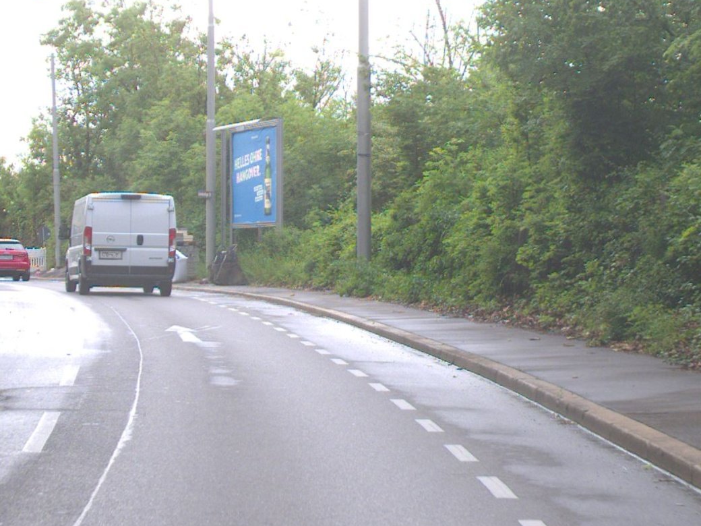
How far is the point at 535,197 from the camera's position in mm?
34552

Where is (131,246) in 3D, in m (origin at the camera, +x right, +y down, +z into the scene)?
(-4.68, -0.35, 49.35)

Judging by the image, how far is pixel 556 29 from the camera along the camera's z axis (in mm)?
28806

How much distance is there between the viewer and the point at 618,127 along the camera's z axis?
28.8 metres

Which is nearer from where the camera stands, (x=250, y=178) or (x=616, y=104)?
(x=616, y=104)

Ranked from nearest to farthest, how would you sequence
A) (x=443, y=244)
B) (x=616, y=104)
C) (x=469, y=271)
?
1. (x=616, y=104)
2. (x=469, y=271)
3. (x=443, y=244)

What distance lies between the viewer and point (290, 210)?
2442 inches

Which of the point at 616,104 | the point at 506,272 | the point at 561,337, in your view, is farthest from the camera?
the point at 506,272

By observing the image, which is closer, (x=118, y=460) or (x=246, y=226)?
(x=118, y=460)

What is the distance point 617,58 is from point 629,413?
40.2 ft

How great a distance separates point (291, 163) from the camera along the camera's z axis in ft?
203

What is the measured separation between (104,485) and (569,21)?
18282 mm

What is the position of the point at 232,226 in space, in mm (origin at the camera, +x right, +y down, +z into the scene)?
(-3348, -1042, 65302)

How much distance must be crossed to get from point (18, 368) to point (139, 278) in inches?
1093

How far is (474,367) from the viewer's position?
23.4 m

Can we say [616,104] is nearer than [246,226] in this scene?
Yes

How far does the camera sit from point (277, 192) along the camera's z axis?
62.9 metres

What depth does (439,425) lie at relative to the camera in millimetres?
16654

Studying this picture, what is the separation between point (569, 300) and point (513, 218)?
14.0ft

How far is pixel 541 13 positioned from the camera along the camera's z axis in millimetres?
29298

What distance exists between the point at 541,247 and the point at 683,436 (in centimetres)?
1678

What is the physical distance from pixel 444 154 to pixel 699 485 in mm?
31233

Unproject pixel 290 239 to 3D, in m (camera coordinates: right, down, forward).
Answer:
(-1.54, -0.59, 59.71)
